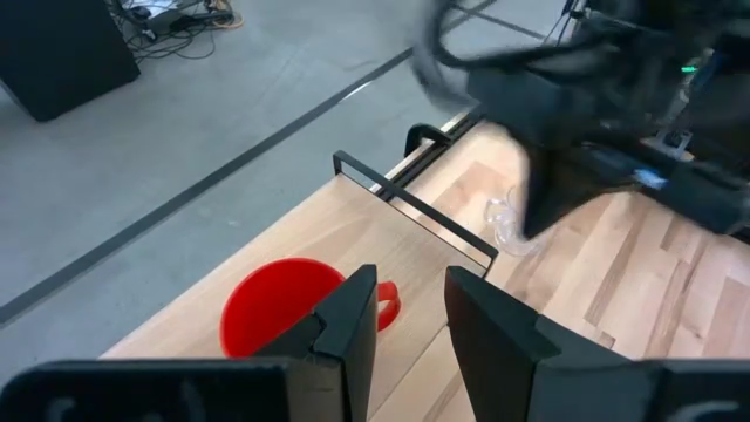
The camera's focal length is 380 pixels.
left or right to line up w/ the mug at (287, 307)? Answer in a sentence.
To center on the mug at (287, 307), the arm must translate left.
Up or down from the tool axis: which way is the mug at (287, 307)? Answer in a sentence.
For pointing at the mug at (287, 307), the required vertical shift in the gripper's frame is down.
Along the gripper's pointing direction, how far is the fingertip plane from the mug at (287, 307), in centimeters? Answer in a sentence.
Ignoring sideways offset, the mug at (287, 307) is ahead of the fingertips along the gripper's pointing direction by 14.6 cm.
